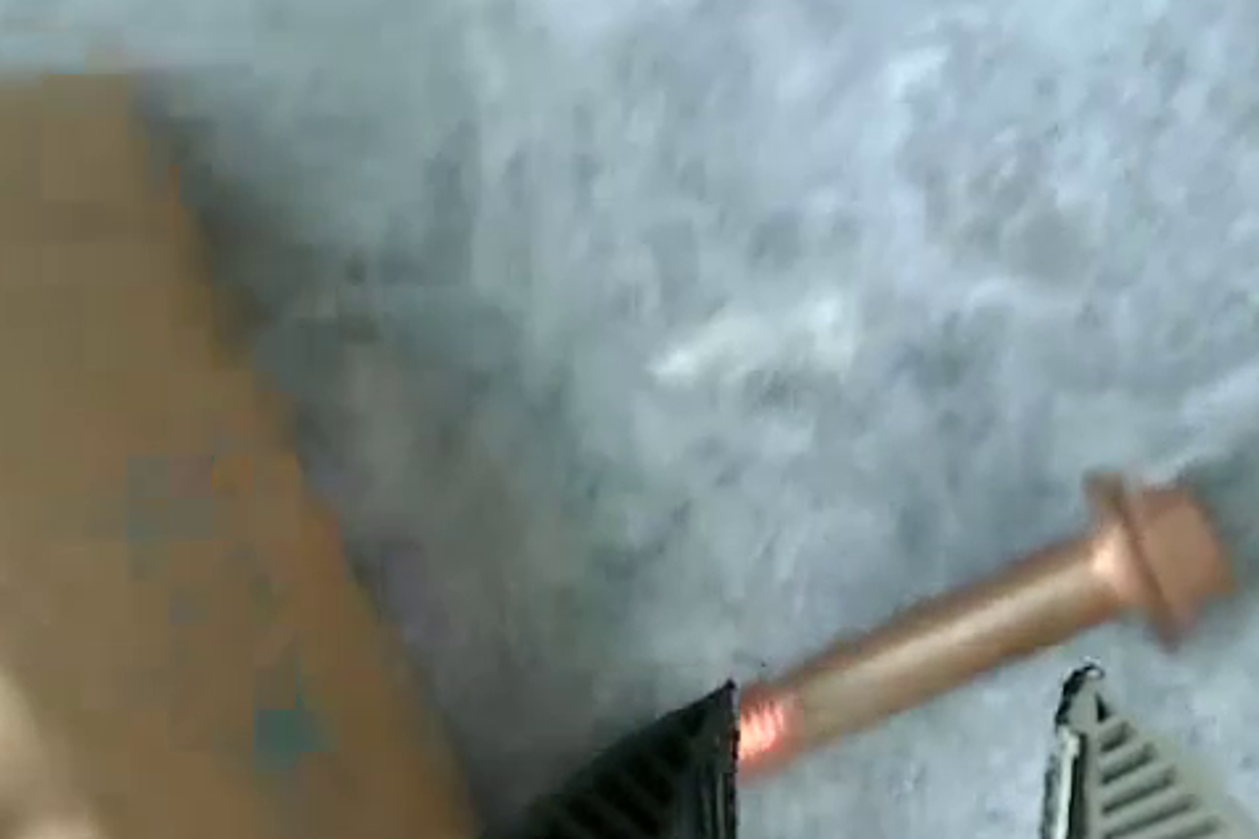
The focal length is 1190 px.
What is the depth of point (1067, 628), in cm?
12.3
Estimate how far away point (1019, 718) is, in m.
0.138
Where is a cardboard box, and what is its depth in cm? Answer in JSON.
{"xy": [207, 776], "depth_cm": 10.1}
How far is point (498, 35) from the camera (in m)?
0.112
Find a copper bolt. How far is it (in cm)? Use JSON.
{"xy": [1154, 559], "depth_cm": 11.4}
